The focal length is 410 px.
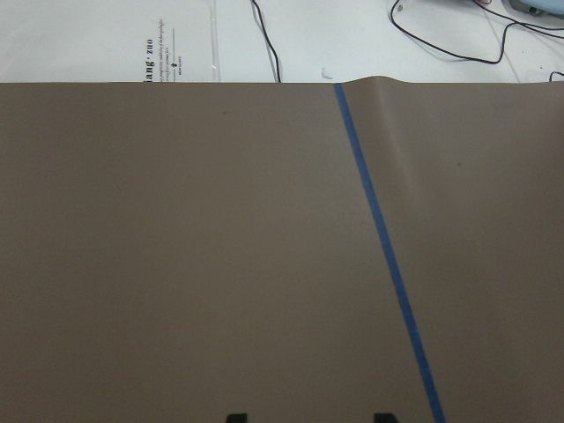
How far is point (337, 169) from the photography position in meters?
0.42

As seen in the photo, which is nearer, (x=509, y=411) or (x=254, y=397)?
(x=254, y=397)

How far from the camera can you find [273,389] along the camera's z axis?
1.072ft

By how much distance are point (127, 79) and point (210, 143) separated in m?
0.21

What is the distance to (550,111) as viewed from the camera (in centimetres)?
53.4

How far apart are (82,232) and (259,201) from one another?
15.5 cm

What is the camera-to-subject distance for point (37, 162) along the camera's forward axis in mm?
358

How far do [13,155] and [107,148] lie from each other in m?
0.08

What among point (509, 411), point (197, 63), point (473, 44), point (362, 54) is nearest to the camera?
point (509, 411)

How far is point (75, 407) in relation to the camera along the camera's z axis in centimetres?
29.3

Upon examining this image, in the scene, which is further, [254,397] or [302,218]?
[302,218]

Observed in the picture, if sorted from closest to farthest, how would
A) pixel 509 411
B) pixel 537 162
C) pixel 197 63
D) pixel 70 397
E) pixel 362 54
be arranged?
pixel 70 397
pixel 509 411
pixel 537 162
pixel 197 63
pixel 362 54

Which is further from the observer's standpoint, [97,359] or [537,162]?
[537,162]

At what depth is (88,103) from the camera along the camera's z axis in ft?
1.28

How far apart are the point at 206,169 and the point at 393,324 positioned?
22.5 cm

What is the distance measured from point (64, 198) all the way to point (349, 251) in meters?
0.26

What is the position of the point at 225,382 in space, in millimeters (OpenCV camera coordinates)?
(-45, 132, 321)

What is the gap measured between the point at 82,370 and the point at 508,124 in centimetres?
52.5

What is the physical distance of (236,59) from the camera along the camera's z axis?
0.58 metres

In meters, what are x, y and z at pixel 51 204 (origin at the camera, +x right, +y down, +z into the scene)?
(-0.195, -0.008, 0.346)

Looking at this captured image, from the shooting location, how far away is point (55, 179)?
0.35m

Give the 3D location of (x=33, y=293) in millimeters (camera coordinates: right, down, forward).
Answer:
(-192, 61, 316)

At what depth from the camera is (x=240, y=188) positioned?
1.284 ft
